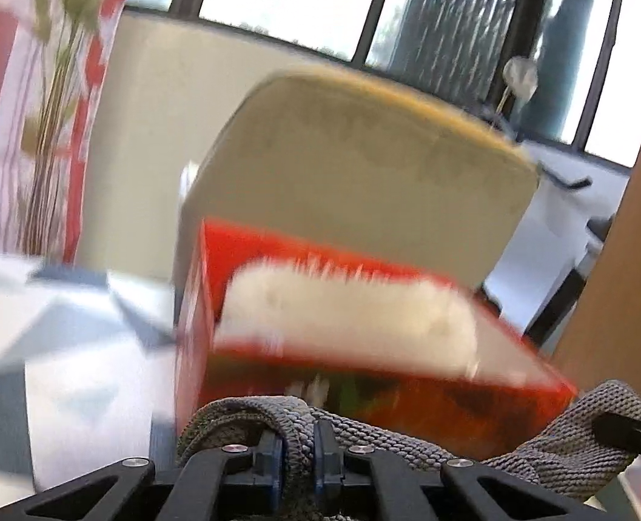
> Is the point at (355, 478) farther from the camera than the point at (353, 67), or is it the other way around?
The point at (353, 67)
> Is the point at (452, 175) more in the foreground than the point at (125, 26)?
Yes
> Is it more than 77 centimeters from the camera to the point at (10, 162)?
No
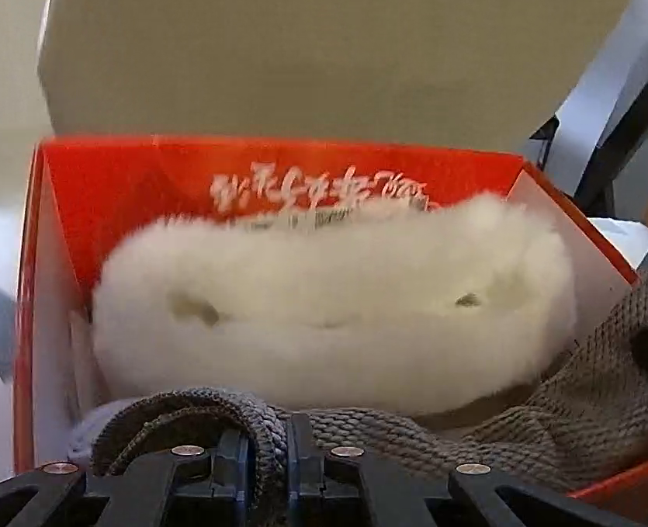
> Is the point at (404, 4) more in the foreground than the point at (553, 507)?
No
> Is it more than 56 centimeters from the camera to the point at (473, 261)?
No
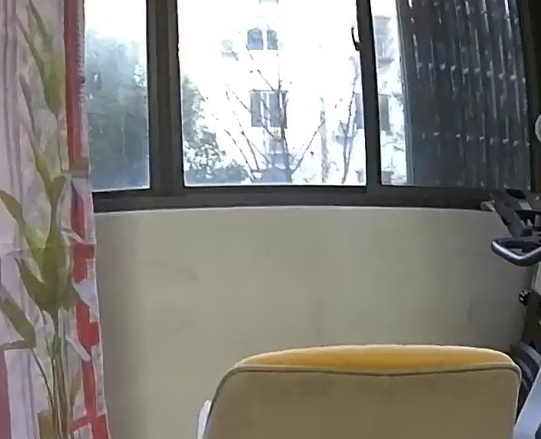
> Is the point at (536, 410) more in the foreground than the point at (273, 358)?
No
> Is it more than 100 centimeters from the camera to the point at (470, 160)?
Yes
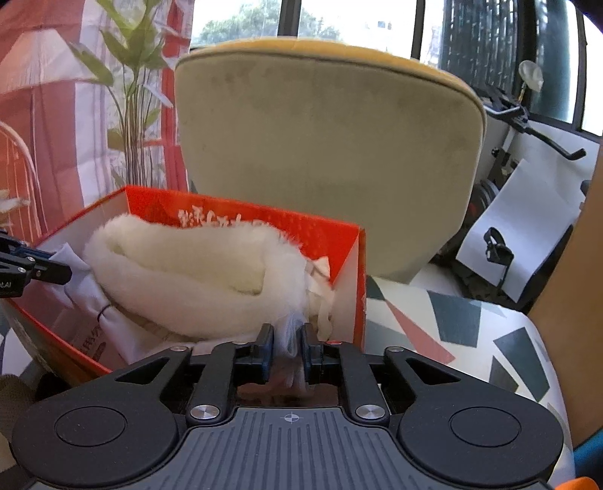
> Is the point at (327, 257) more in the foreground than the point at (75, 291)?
No
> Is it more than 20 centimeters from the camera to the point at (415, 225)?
Yes
